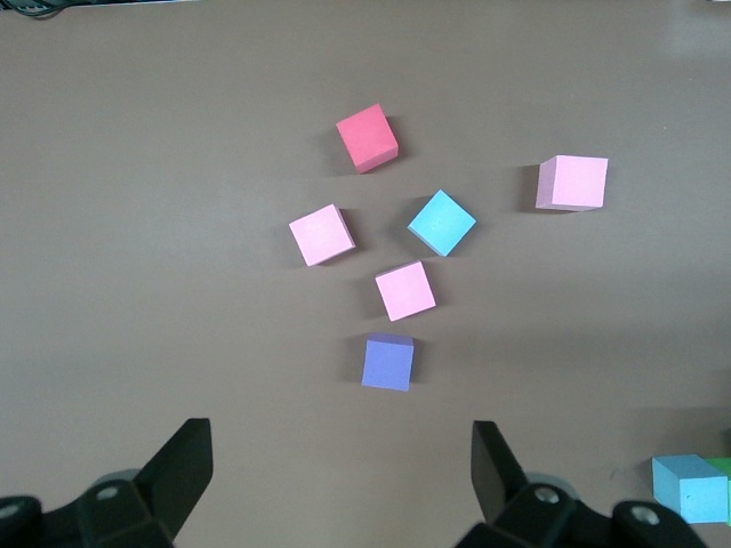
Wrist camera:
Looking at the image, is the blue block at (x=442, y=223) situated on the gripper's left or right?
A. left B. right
B
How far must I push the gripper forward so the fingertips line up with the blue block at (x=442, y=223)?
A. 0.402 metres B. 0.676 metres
A
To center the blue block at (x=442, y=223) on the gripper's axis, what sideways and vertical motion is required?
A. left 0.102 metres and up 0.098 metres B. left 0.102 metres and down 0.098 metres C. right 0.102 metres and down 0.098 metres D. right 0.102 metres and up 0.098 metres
D
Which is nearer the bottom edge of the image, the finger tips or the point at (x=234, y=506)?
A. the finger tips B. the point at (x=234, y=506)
B
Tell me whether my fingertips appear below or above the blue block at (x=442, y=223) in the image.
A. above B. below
B
